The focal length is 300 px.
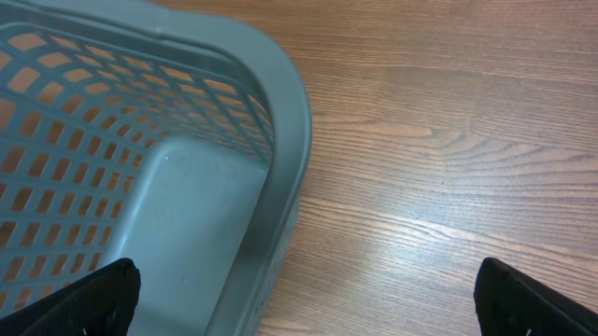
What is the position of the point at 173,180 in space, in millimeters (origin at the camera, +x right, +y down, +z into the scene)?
(-185, 17, 443)

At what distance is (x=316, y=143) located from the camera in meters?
0.43

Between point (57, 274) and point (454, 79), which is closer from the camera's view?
point (57, 274)

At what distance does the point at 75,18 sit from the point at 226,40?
0.12m

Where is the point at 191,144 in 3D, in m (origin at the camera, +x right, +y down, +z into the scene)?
(-0.159, -0.036, 0.442)

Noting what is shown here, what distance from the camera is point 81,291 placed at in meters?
0.07

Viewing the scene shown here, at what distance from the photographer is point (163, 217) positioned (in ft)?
1.43

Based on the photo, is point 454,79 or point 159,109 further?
point 454,79

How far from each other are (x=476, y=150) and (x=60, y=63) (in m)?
0.47

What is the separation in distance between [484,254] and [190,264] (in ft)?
1.24

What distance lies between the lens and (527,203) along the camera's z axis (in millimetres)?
367

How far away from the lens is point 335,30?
0.46m

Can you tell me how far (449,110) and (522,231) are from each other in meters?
0.17

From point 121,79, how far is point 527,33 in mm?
500

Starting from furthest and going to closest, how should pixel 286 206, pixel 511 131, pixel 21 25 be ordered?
pixel 511 131
pixel 21 25
pixel 286 206

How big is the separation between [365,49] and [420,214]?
0.25 m

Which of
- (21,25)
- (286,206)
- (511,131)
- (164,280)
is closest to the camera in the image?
(286,206)

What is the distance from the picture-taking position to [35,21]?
0.22m

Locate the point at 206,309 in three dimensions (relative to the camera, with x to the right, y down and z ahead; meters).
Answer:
(-0.123, 0.186, 0.400)

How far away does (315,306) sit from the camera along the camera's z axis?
0.39 meters

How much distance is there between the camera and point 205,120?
1.064 ft

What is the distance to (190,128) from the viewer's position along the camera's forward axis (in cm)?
38.2

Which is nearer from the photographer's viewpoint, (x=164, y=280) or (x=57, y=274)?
(x=57, y=274)
